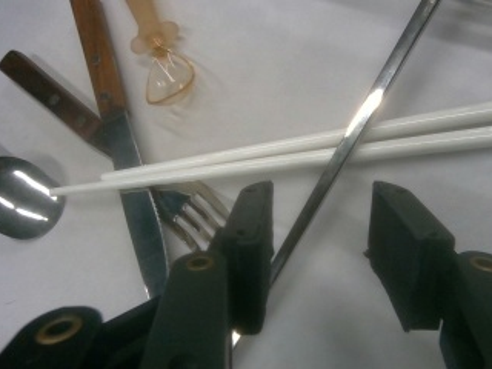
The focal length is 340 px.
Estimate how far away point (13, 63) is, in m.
0.198
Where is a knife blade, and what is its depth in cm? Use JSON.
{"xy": [140, 208], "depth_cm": 14.7}
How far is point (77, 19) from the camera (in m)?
0.194
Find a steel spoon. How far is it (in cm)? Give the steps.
Location: (14, 202)
Edges: (2, 232), (19, 159)
Apparent size = sqrt((19 - 2)^2 + (232 - 159)^2) = 75 px
Actual size ≈ 3.8 cm
Depth = focal length * actual size / apparent size = 340 * 3.8 / 75 = 17.2 cm
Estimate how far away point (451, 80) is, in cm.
13.7
